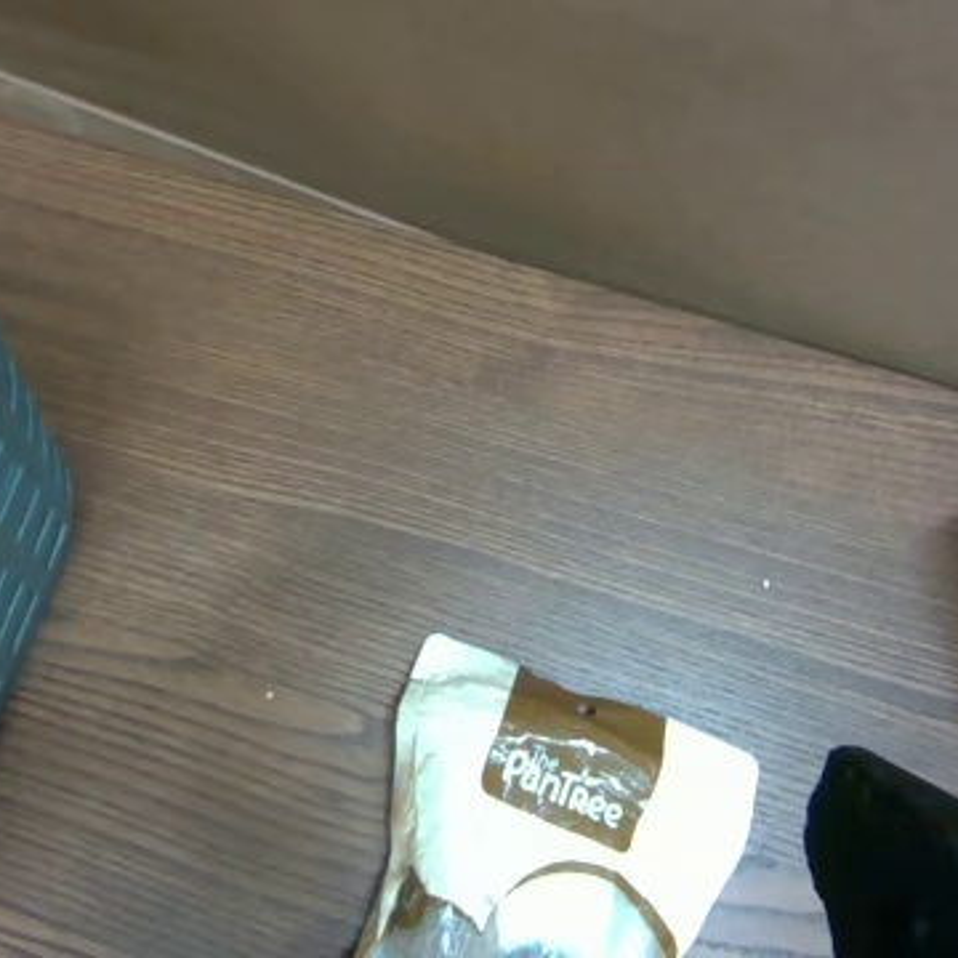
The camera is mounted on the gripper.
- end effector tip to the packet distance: 11.6 inches
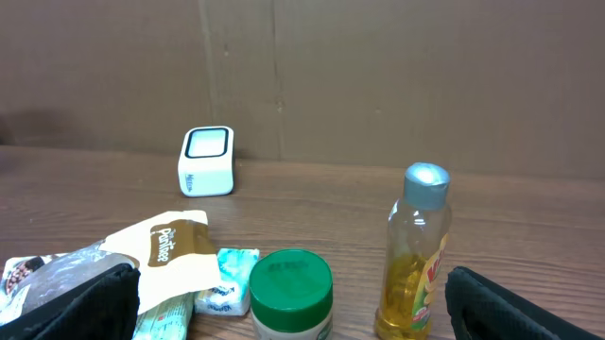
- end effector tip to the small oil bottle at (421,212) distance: 6.1 inches
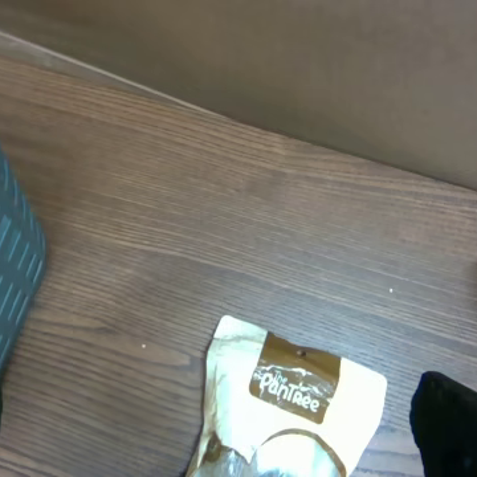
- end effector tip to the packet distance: 11.6 inches
